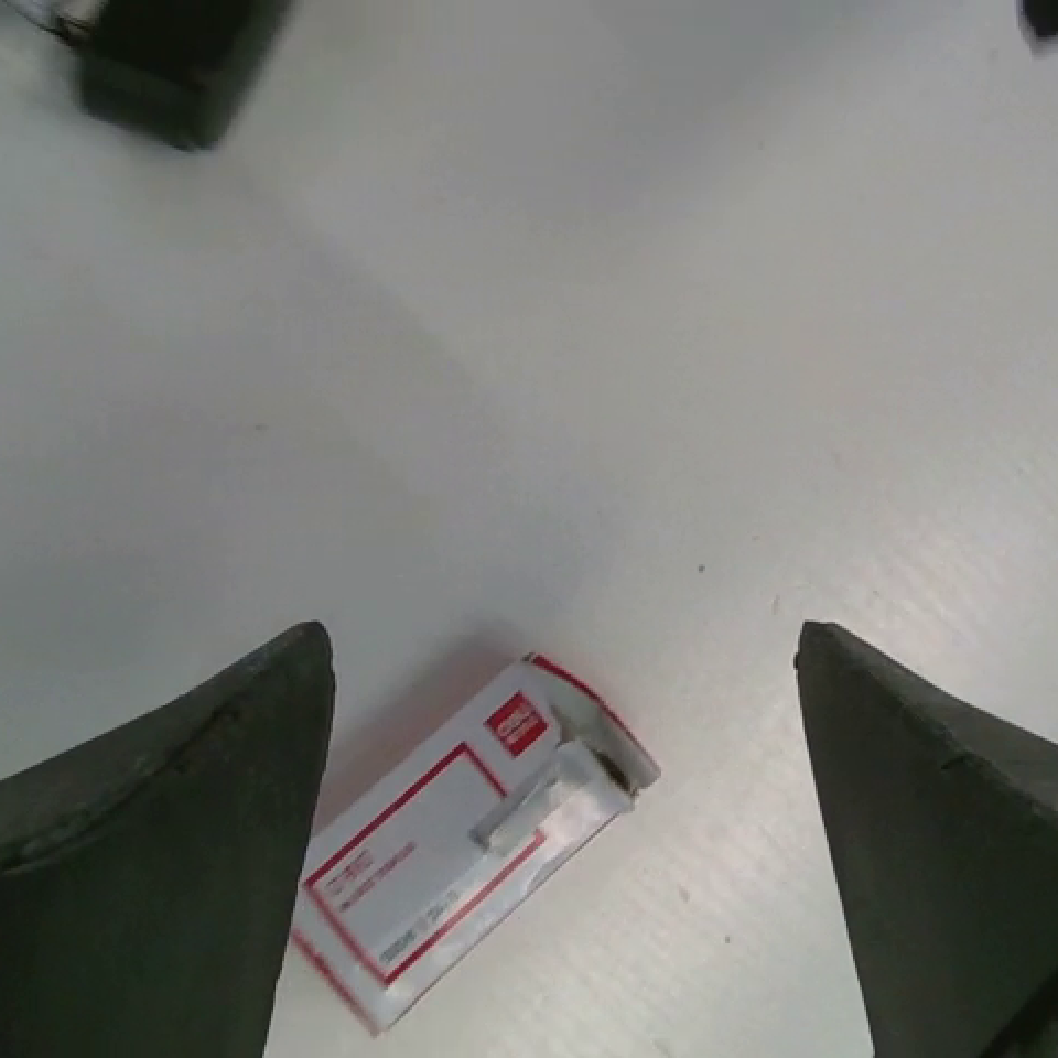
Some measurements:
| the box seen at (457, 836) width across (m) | 0.036 |
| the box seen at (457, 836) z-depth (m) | 0.190 |
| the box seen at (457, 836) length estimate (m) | 0.077 |
